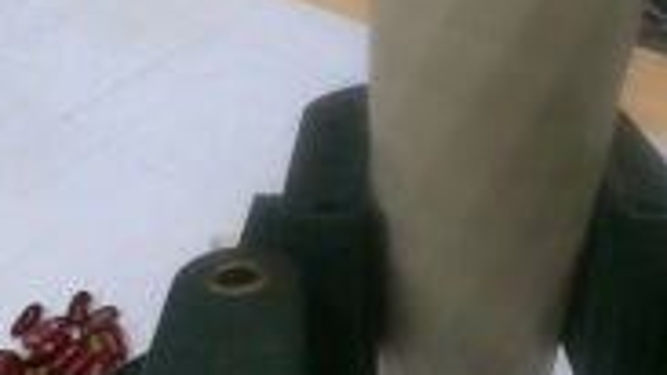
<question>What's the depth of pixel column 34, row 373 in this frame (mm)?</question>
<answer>Approximately 274 mm.</answer>
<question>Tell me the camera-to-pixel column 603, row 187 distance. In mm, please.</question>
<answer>Approximately 81 mm.</answer>
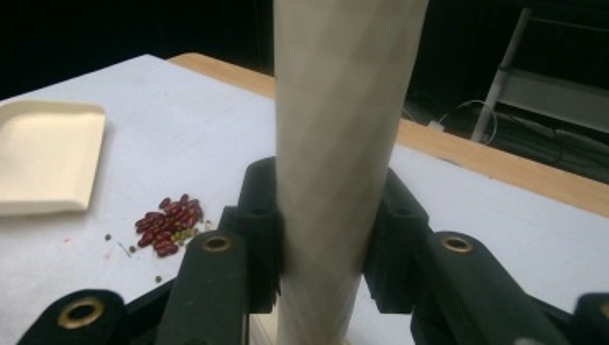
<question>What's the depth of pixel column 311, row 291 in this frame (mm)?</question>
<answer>Approximately 89 mm.</answer>
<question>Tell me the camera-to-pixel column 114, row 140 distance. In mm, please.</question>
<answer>Approximately 411 mm.</answer>
